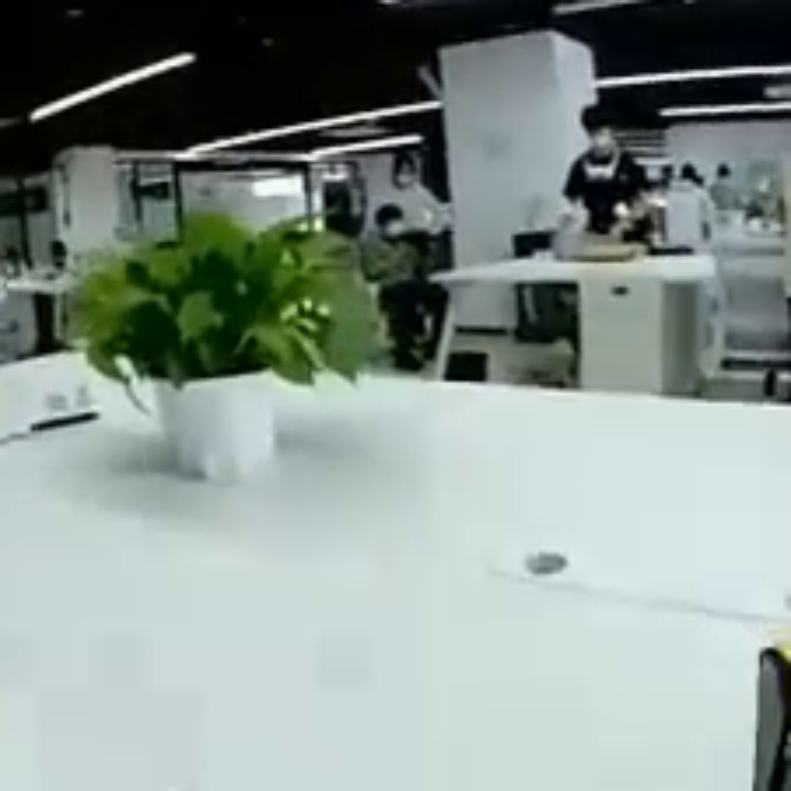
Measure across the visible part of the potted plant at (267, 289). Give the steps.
True span ≈ 28.0 cm
Opposite edges: (156, 386), (331, 235)
Span in pixels = √((331 − 156)² + (386 − 235)²) = 231 px
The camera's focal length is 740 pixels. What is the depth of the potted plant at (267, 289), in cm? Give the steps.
Depth = focal length × true span ÷ span in pixels = 740 × 28.0 ÷ 231 = 89.7 cm
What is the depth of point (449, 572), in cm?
59.7
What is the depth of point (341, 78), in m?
5.822
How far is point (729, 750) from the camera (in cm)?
32.1
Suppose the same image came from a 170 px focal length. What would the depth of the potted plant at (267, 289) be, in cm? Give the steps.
Depth = focal length × true span ÷ span in pixels = 170 × 28.0 ÷ 231 = 20.6 cm
